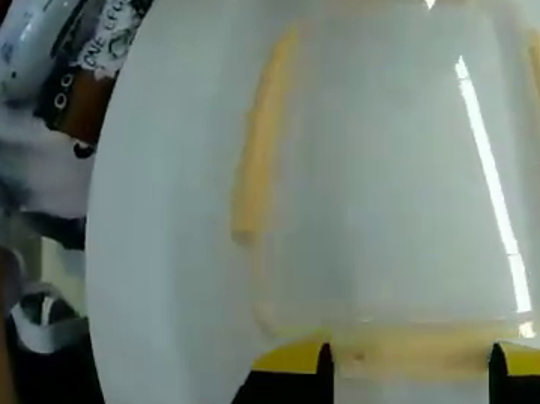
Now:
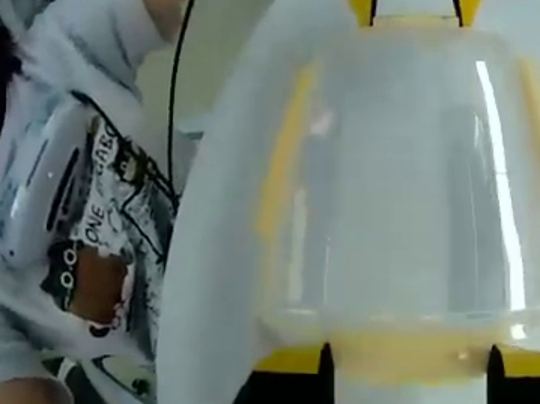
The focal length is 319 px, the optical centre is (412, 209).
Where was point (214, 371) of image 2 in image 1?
[181, 17]
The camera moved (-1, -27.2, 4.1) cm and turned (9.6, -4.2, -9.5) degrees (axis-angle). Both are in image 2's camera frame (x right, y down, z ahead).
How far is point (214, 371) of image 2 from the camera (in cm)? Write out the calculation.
In image 1: (181, 17)
Lens distortion: too large to triangulate
Depth ≈ 17.3 cm
